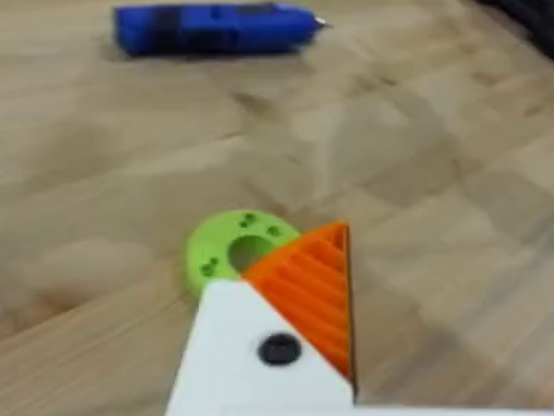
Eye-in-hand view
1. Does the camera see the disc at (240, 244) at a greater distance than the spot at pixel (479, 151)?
No.
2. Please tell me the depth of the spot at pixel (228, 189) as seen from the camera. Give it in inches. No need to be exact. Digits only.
18
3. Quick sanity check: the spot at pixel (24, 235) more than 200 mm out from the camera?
Yes.
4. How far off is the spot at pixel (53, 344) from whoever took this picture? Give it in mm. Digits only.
337
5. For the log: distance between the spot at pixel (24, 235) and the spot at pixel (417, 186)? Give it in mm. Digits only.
325
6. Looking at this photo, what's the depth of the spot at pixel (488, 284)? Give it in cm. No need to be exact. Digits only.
45
